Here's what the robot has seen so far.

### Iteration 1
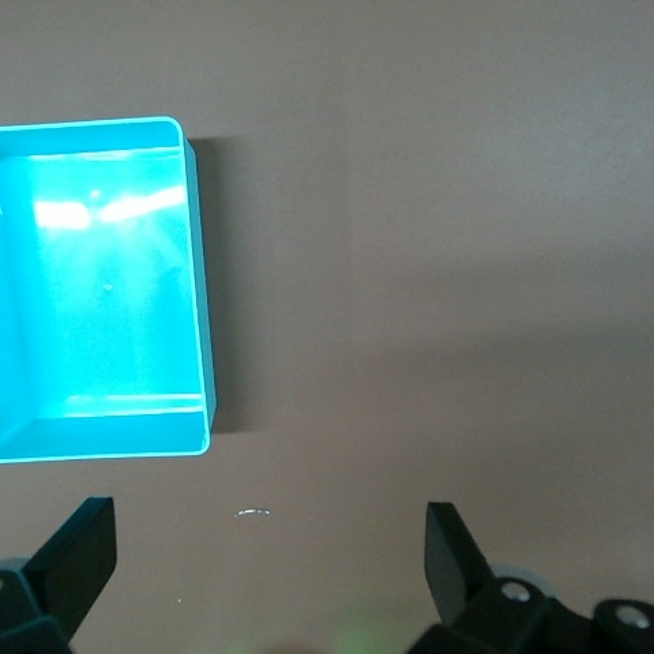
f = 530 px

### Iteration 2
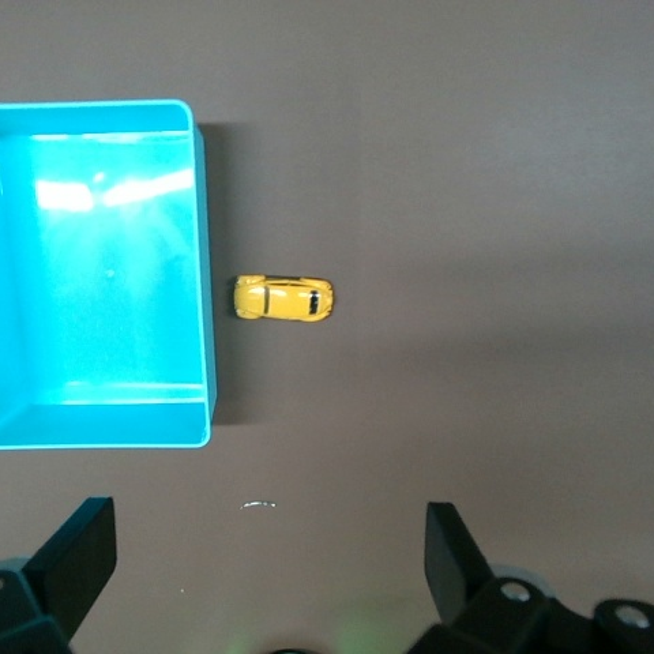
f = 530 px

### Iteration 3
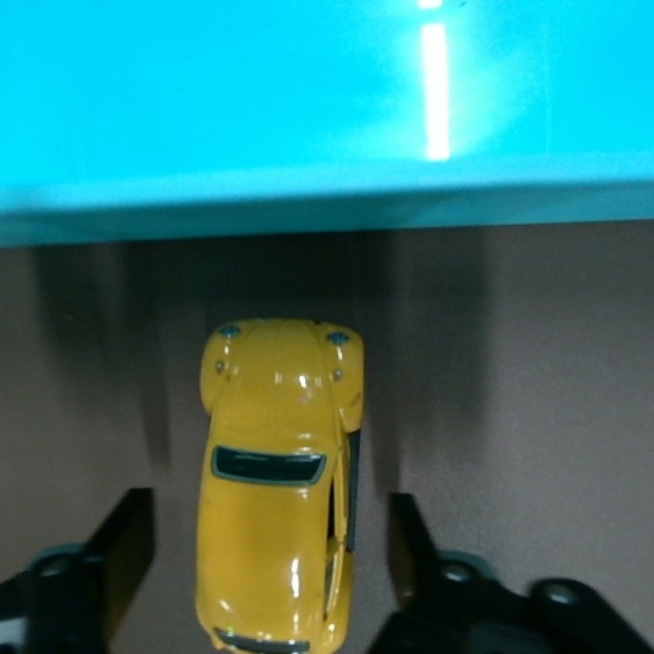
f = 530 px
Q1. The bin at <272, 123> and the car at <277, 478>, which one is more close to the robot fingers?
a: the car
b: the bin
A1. a: the car

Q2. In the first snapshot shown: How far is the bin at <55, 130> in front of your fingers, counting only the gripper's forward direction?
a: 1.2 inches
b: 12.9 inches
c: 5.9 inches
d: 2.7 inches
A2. b: 12.9 inches

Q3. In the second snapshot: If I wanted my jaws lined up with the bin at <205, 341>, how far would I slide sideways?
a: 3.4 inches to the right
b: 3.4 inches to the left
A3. b: 3.4 inches to the left

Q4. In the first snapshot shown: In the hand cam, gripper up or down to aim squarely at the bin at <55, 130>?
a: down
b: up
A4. b: up

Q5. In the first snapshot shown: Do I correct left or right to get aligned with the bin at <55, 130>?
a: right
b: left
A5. b: left

